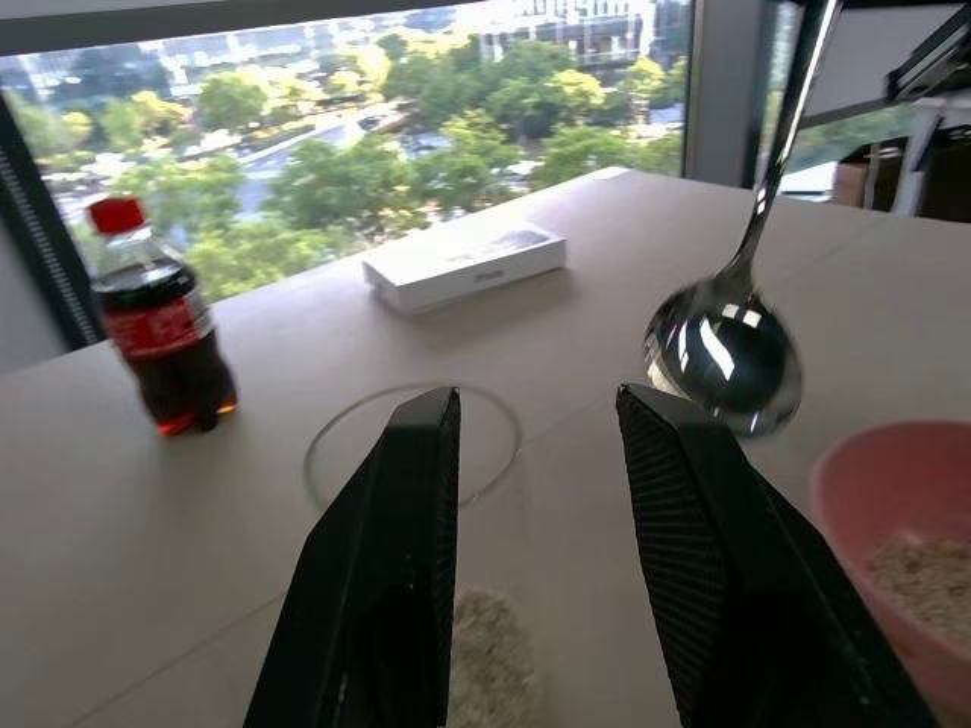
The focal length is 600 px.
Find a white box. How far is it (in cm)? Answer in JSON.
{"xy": [465, 263], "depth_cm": 54.6}
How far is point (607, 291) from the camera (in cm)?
52.2
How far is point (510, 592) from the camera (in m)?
0.25
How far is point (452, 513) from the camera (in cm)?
7.6
